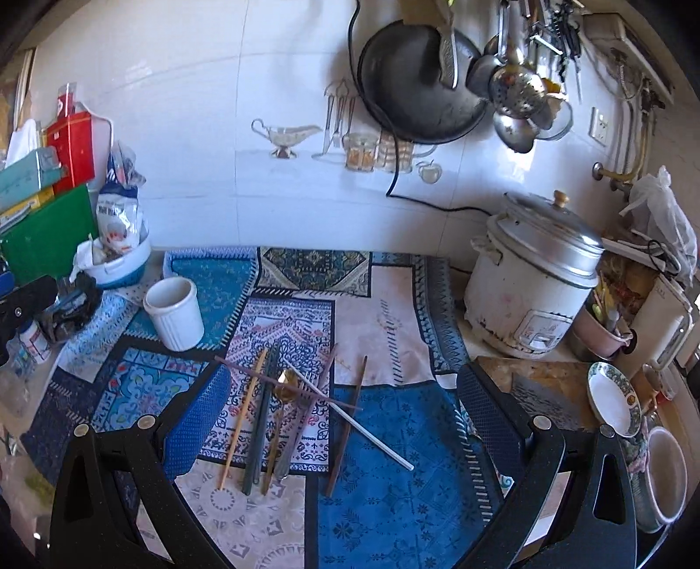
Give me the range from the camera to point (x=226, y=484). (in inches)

about 9.1 inches

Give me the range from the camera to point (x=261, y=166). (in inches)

about 18.4 inches

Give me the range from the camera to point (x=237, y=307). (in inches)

about 19.0 inches

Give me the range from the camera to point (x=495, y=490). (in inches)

about 9.4 inches

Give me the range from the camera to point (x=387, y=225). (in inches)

about 21.4 inches

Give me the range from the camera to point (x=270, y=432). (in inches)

about 11.9 inches

